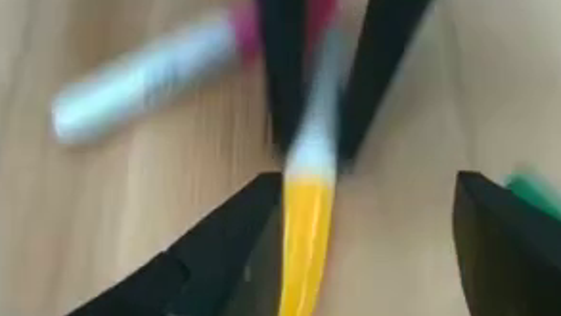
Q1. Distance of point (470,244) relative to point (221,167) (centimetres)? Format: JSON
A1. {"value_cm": 7.6}

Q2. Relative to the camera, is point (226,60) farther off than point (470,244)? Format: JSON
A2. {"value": true}

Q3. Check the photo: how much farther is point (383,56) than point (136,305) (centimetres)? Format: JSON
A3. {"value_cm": 7.7}

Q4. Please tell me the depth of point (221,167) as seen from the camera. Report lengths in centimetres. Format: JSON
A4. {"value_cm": 15.8}

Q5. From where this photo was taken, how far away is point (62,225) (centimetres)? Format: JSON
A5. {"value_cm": 14.8}

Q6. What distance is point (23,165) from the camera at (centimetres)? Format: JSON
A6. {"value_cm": 15.5}

